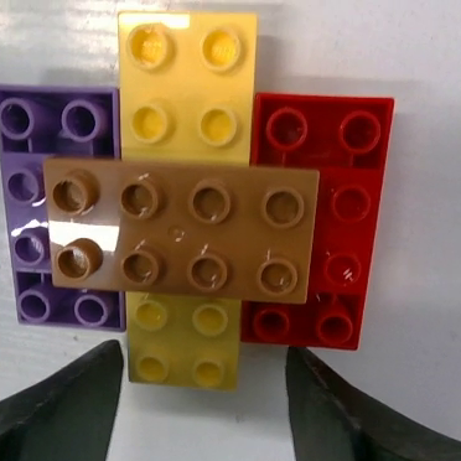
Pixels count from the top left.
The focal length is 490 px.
If the purple brick seen at (42, 304) tows the tan lego seen at (158, 228) behind it, which way is the pair heading in the image, right or left?
Answer: left
If the image is turned a quarter turn counterclockwise, does the purple brick seen at (42, 304) end up higher or lower than the tan lego seen at (158, 228)?
Answer: lower
